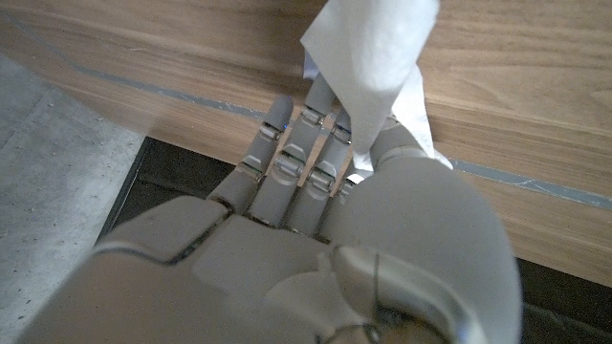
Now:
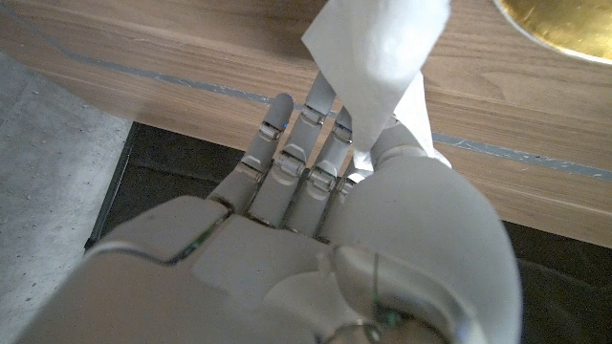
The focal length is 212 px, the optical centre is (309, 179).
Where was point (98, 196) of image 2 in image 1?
[105, 210]
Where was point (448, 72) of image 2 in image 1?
[534, 89]
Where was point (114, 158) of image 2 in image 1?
[124, 171]
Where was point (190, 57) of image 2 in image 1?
[190, 69]
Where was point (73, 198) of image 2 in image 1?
[78, 211]
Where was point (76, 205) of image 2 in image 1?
[81, 219]
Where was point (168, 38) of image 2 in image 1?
[165, 47]
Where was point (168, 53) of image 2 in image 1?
[167, 65]
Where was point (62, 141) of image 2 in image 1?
[73, 154]
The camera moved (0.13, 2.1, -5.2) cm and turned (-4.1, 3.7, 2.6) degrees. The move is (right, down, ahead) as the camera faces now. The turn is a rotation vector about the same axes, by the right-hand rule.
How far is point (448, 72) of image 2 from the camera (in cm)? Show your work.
Match in image 1: (534, 89)
Lens distortion: small, but non-square pixels can throw off triangulation
Depth ≈ 17.6 cm
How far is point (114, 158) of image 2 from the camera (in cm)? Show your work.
Match in image 1: (124, 171)
Lens distortion: small
With the camera's turn undone = (124, 171) rotated by (4.1, -3.7, -2.6) degrees = (97, 164)
Shift in x = 97 - 114 = -17 px
Pixels from centre = 97 - 309 = -212 px
Depth = (focal length · move right - pixels from centre · move ahead) / shift = (212 · 0.13 - (-212) · (-5.2)) / (-17) = (27.56 - 1102.4) / (-17) = -1074.84 / (-17) = 63.2 cm
